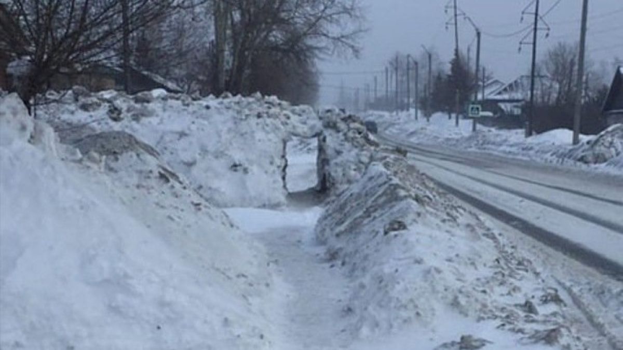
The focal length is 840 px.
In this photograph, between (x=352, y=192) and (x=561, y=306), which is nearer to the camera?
(x=561, y=306)

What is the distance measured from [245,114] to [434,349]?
9.86 m

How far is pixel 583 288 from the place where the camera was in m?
8.00

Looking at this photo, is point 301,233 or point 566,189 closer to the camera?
point 301,233

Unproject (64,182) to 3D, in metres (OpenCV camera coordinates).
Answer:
(-1.69, 0.05, 5.76)

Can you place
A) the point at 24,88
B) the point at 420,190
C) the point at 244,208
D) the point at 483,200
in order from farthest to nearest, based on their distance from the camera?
the point at 483,200
the point at 244,208
the point at 420,190
the point at 24,88

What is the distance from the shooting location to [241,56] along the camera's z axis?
120ft

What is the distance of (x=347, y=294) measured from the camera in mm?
7148

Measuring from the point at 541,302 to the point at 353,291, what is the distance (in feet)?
5.02

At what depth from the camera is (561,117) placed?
50750 millimetres

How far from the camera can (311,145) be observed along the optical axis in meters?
28.2

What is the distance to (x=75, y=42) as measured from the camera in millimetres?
7711

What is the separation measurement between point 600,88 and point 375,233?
67.8 meters

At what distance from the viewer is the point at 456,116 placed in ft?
225

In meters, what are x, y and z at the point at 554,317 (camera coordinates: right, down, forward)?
(1.83, 1.08, 6.36)

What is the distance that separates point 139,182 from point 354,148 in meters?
7.48

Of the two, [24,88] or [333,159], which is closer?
[24,88]

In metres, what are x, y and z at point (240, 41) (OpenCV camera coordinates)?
(-2.98, -5.60, 35.22)

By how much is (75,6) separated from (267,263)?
304 cm

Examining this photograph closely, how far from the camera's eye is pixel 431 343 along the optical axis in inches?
223

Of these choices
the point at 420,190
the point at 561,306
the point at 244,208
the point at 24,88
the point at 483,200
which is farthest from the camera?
the point at 483,200

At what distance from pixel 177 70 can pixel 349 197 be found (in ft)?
82.8

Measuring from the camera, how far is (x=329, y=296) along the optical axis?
725 centimetres
